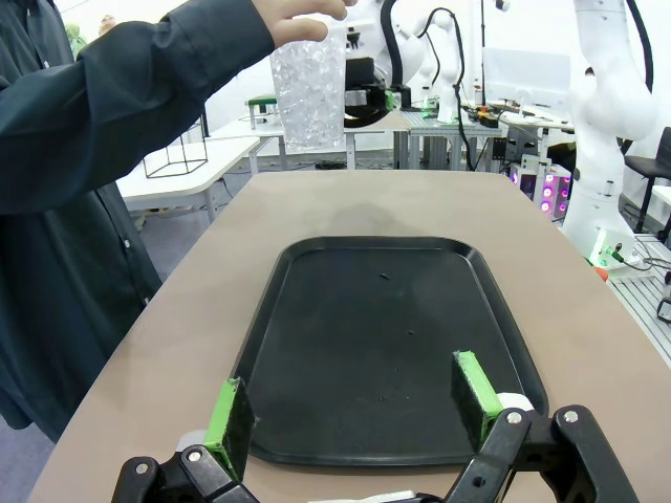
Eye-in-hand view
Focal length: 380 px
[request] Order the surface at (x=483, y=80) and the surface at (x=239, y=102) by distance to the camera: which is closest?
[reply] The surface at (x=483, y=80) sits closer.
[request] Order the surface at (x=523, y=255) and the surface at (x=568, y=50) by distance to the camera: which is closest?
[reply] The surface at (x=523, y=255) sits closer.
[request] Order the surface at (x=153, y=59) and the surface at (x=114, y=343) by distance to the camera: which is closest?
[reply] The surface at (x=153, y=59) sits closer.
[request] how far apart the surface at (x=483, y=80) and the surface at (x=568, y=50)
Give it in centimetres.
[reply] roughly 132.6 cm
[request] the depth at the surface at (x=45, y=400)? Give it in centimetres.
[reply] I'd say 34.3 cm.
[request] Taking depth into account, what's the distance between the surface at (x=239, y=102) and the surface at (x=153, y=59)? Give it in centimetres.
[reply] It comes to 341.1 cm.
